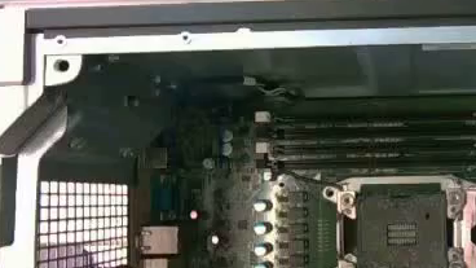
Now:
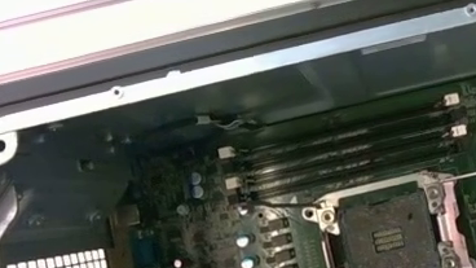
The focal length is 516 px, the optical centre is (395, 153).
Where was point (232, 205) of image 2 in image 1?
[257, 169]
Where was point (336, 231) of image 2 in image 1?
[353, 215]
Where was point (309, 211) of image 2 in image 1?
[330, 191]
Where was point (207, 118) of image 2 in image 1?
[253, 80]
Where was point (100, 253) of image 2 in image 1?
[124, 188]
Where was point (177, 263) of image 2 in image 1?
[193, 214]
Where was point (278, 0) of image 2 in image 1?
out of view
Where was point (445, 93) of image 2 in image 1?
out of view
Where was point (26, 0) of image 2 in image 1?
out of view
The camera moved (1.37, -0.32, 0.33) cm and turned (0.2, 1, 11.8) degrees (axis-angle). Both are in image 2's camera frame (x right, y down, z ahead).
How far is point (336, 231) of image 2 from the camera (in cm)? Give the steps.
In image 1: (353, 215)
Lens distortion: small
Corrected for the turn = (353, 215) rotated by (-0.2, -1, -11.8) degrees = (358, 225)
Shift in x = 358 − 336 = 22 px
Pixels from centre = 358 − 395 = -37 px
Depth = (focal length × move right − pixels from centre × move ahead) ÷ shift = (516 × 1.37 − (-37) × 0.33) ÷ 22 = (706.92 − (-12.21)) ÷ 22 = 719.13 ÷ 22 = 32.7 cm
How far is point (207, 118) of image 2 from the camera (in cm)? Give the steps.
In image 1: (253, 80)
Lens distortion: small
Corrected for the turn = (253, 80) rotated by (-0.2, -1, -11.8) degrees = (232, 113)
Shift in x = 232 − 207 = 25 px
Pixels from centre = 232 − 395 = -163 px
Depth = (focal length × move right − pixels from centre × move ahead) ÷ shift = (516 × 1.37 − (-163) × 0.33) ÷ 25 = (706.92 − (-53.79)) ÷ 25 = 760.71 ÷ 25 = 30.4 cm
